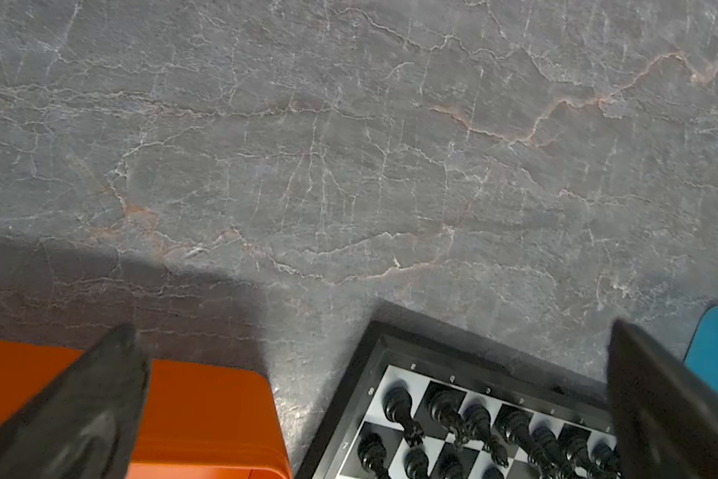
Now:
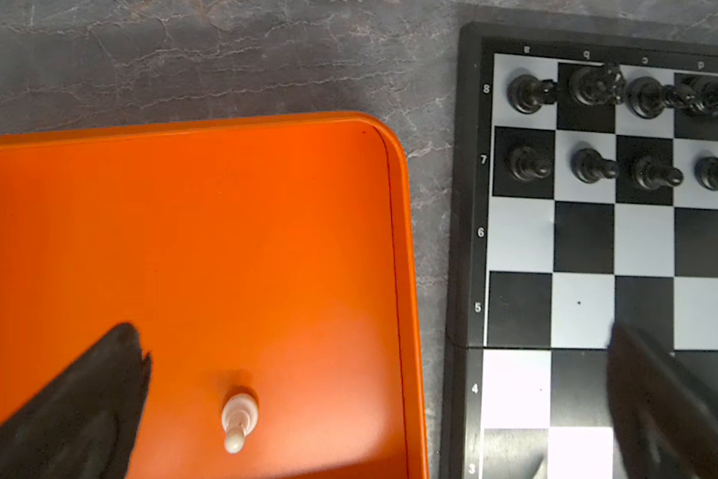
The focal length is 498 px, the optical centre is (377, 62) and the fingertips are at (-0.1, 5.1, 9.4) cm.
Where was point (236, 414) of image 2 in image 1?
out of view
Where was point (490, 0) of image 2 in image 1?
[403, 301]
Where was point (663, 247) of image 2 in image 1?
out of view
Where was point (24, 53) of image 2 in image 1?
out of view
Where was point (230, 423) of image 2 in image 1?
out of view
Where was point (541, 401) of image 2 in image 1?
out of view
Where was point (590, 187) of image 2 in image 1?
out of view
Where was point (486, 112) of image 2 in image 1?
[363, 408]
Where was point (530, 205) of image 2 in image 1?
out of view
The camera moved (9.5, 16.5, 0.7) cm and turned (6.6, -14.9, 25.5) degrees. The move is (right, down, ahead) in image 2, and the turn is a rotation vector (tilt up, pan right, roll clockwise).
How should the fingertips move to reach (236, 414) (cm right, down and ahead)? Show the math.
In image 1: out of view, so can't triangulate
Estimated depth: about 21.7 cm
Right of the camera: about -6.1 cm
Down from the camera: about 14.3 cm
From the fingertips = (right, down, depth) - fingertips = (-6.1, 14.3, 21.7) - (-0.1, 5.1, 9.4) = (-6.0, 9.2, 12.3) cm
Would closing now pinch that exact spot? no
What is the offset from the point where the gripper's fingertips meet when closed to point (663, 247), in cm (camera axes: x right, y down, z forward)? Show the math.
In image 1: out of view, so can't triangulate
Estimated depth: about 24.6 cm
Right of the camera: about 14.2 cm
Down from the camera: about 8.5 cm
From the fingertips = (right, down, depth) - fingertips = (14.2, 8.5, 24.6) - (-0.1, 5.1, 9.4) = (14.3, 3.4, 15.2) cm
Would closing now pinch that exact spot? no
